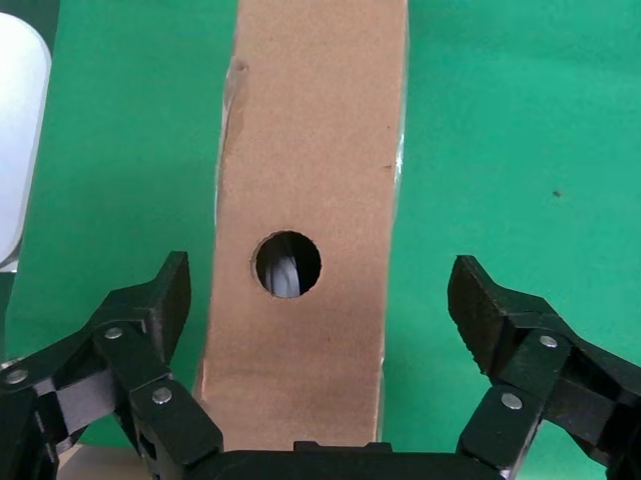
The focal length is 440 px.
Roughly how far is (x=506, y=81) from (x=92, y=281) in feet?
1.290

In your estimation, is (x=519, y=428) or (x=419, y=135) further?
(x=419, y=135)

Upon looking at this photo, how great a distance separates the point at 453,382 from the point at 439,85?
0.253 meters

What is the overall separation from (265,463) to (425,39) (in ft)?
1.282

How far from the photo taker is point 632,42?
0.393 meters

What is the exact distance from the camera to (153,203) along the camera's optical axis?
1.190ft

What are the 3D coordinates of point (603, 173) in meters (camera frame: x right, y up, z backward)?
(0.241, 0.057, -0.386)

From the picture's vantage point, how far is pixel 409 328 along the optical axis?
372mm

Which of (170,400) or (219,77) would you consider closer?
(170,400)

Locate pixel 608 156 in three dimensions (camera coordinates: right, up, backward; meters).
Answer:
(0.246, 0.072, -0.387)

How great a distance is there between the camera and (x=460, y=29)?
0.386m

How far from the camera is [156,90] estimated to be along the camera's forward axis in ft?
1.203

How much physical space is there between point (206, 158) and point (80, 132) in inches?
4.37

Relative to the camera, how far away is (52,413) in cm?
8.8

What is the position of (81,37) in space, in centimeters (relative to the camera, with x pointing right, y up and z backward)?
(-20.7, 17.6, -36.5)

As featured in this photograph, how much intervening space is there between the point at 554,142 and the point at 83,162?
1.323 feet

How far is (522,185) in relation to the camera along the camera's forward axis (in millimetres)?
382

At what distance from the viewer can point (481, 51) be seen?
0.386 meters

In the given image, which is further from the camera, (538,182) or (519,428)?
(538,182)

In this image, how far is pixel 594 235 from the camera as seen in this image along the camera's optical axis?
383 mm

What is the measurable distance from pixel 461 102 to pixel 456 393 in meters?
0.248
